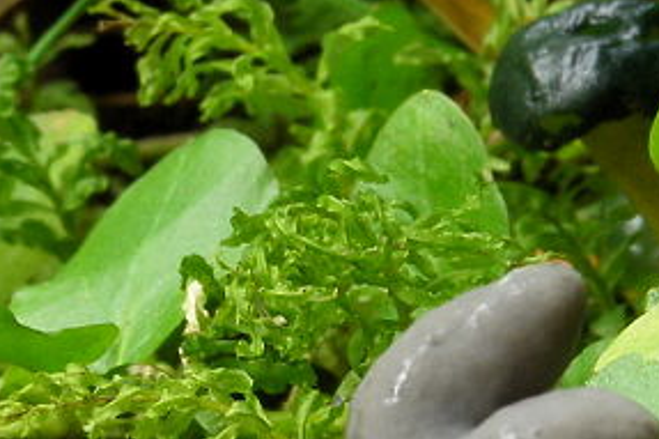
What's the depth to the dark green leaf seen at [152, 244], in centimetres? Roughly 22.8 centimetres.
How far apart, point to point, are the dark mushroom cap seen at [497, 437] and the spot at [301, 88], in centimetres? Close to 11.1 centimetres.
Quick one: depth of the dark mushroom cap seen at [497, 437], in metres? Roughly 0.144 metres from the viewpoint.
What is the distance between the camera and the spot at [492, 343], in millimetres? That's 145 millimetres.
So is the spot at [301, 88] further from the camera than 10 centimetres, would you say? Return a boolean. true
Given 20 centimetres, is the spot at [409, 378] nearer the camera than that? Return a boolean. true
